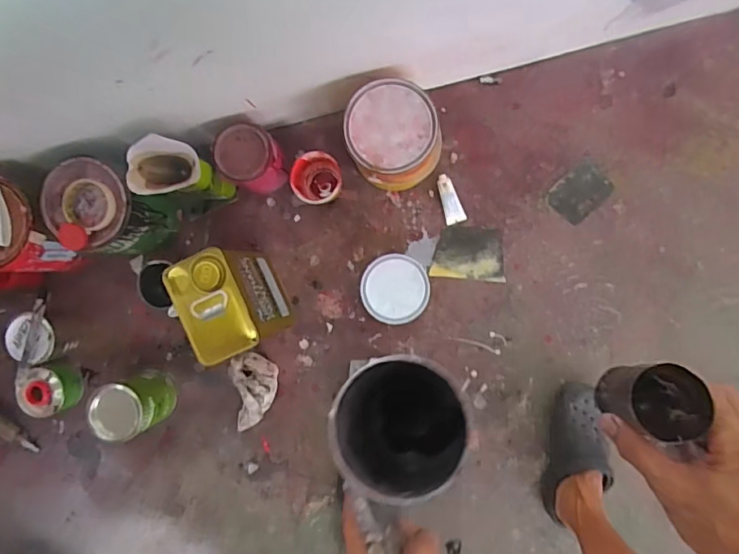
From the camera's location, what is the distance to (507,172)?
1010 mm

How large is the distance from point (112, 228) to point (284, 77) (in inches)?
17.61

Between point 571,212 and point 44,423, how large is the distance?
3.886 ft

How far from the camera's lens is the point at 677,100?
0.986 metres

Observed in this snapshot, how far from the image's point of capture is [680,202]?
3.237ft

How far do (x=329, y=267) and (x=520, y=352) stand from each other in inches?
16.35

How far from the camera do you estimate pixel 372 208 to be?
1.033 meters

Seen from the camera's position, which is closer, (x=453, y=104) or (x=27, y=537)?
(x=453, y=104)

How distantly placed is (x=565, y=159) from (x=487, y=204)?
0.583 feet

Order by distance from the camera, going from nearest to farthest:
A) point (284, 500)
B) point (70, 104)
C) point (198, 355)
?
1. point (198, 355)
2. point (70, 104)
3. point (284, 500)

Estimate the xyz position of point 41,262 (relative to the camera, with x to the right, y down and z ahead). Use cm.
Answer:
(-62.6, -2.7, 97.2)

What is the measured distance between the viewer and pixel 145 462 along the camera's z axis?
3.551 ft

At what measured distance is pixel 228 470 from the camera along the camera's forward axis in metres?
1.069

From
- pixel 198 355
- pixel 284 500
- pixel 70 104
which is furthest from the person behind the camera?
pixel 284 500

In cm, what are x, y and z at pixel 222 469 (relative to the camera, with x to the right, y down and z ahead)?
(-30.9, 40.4, 106.9)

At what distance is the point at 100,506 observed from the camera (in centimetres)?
110.4

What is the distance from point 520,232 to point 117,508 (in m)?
1.032

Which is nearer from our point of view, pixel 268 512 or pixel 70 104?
pixel 70 104

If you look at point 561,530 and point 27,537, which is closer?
point 561,530

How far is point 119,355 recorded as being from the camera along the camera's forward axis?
1103 mm

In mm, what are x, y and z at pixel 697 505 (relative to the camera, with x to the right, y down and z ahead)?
(240, 167, 372)

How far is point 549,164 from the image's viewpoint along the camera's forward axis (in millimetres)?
1003

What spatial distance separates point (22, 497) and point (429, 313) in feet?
3.219
